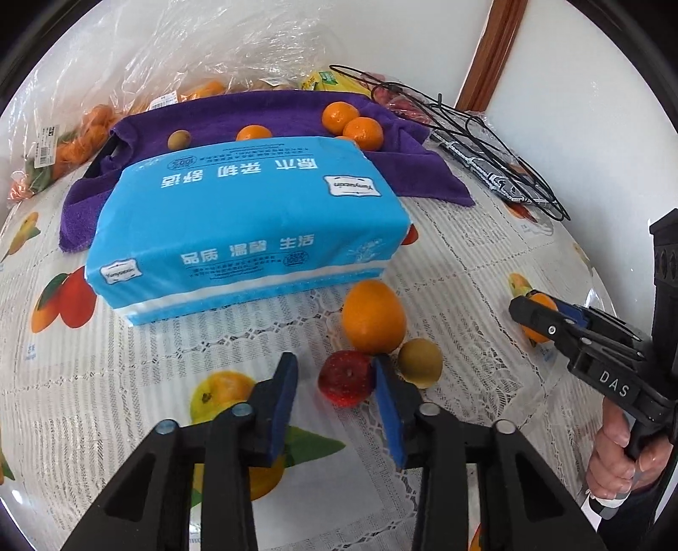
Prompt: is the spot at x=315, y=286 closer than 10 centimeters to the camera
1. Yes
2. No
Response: 2

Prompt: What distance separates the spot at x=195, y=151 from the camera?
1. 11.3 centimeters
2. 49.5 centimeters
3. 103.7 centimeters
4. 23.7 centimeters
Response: 1

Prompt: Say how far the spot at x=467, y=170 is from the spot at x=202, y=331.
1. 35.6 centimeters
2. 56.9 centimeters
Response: 1

